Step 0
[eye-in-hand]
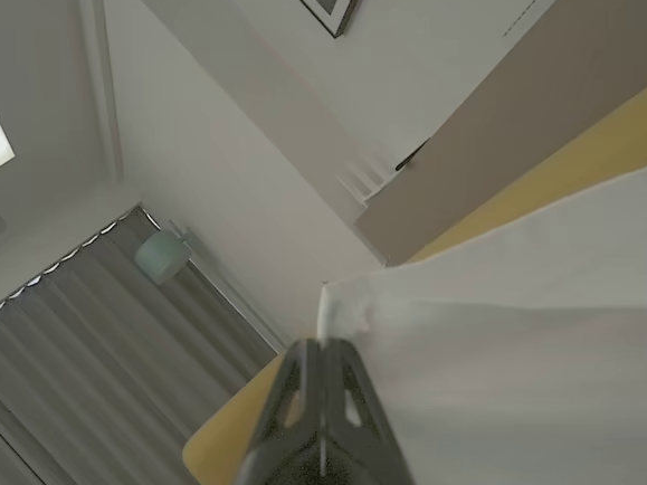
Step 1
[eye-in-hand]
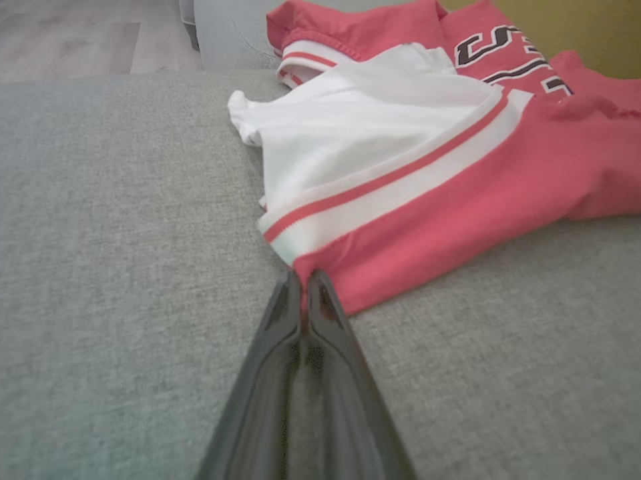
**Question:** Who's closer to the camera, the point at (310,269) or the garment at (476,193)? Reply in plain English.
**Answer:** The closer one is the point at (310,269).

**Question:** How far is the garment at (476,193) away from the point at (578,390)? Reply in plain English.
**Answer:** It comes to 0.07 metres.

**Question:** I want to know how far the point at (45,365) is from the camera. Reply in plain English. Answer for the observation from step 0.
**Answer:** 3.17 metres.

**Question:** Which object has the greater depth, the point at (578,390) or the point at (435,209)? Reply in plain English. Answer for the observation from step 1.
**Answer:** The point at (435,209), it's more distant.

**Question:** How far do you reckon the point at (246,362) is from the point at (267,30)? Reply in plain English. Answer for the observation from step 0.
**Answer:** roughly 2.13 metres

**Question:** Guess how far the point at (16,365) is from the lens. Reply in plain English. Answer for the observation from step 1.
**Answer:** Somewhere near 0.07 metres.

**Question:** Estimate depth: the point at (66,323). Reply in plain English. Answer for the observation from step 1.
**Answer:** Its depth is about 0.08 metres.

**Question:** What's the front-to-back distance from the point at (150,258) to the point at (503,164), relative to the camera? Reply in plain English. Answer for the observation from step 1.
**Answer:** My estimate is 0.03 metres.

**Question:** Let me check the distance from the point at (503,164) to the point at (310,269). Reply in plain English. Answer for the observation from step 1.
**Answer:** About 0.09 metres apart.

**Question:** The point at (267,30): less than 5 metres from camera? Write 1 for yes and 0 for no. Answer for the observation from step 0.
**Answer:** 1

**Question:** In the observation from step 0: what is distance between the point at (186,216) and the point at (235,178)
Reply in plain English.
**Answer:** About 0.90 metres apart.

